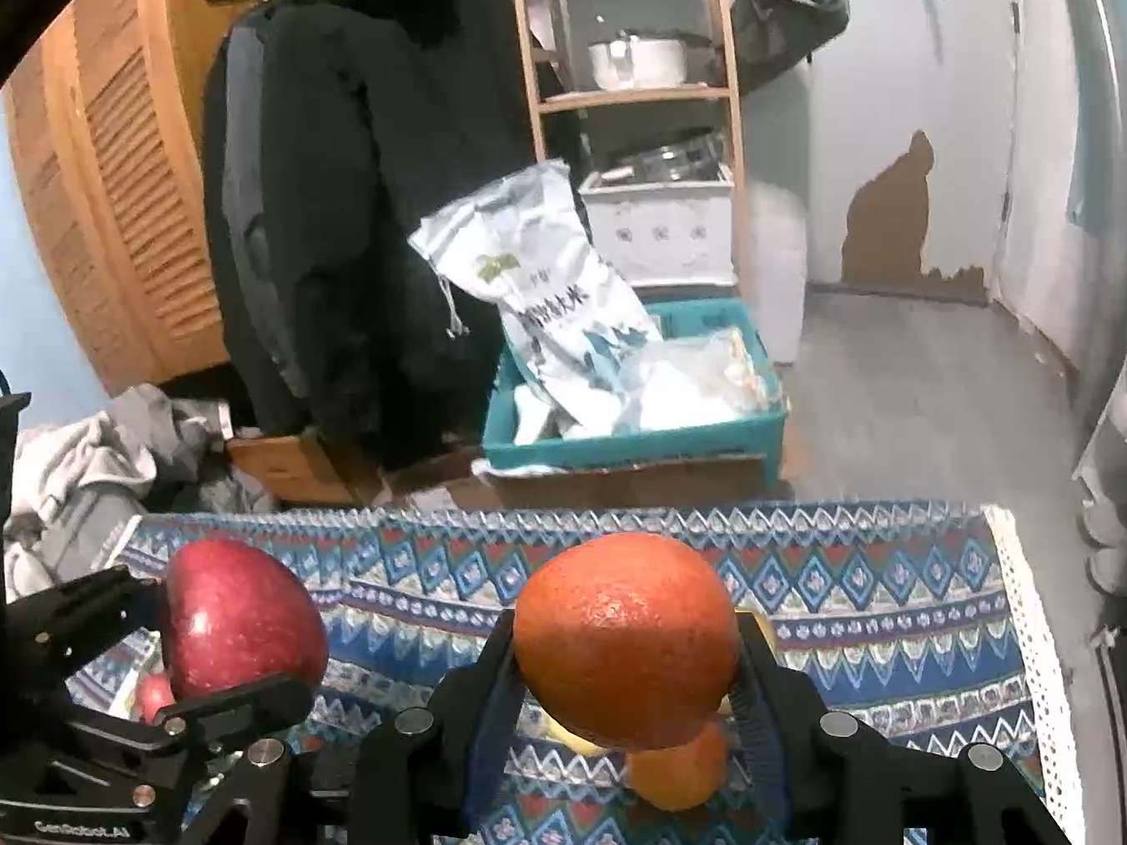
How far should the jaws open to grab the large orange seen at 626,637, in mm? 43mm.
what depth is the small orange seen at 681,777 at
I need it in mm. 265mm.
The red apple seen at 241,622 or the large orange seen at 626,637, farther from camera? The red apple.
